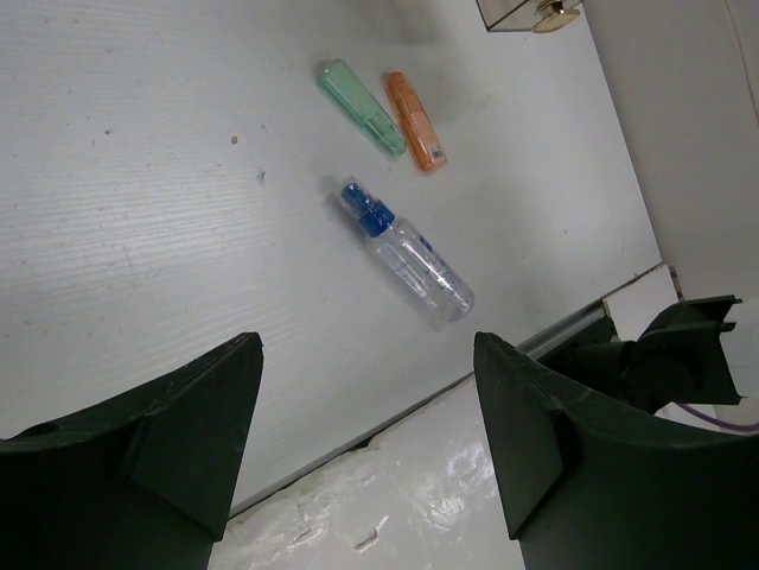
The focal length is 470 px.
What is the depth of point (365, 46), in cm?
37.5
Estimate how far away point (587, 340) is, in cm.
48.1
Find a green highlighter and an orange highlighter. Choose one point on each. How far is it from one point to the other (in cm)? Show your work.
Green highlighter: pixel (338, 82), depth ≈ 33.6 cm
Orange highlighter: pixel (425, 145), depth ≈ 37.8 cm
Offset across the image ≈ 7.4 cm
Depth offset = 37.8 - 33.6 = 4.2 cm
Distance = √(offset across the image² + depth offset²) = √(7.4² + 4.2²) = 8.5 cm
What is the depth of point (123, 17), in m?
0.27
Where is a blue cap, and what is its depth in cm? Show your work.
Location: (372, 214)
Edges: (344, 188), (385, 229)
Apparent span = √((385 - 344)² + (229 - 188)²) = 58 px
True span ≈ 4.0 cm
Distance from the camera = focal length · true span / apparent span = 470 · 4.0 / 58 = 32.4 cm
